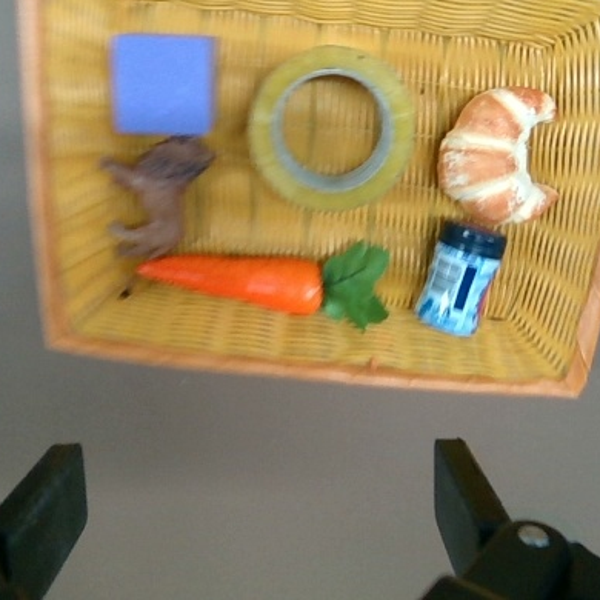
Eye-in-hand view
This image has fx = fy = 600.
Within 2.7 cm, is the end effector aimed at the tape at pixel [308, 188]? Return JSON.
=> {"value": false}
If the hand keeps moving straight where it points, how far until the fingertips are level with the tape at pixel [308, 188], in centimeters? Return JSON.
=> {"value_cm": 25.8}
How far off are the gripper fingertips from the basket at pixel [466, 26], in centimeters? Return JSON.
=> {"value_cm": 34.7}
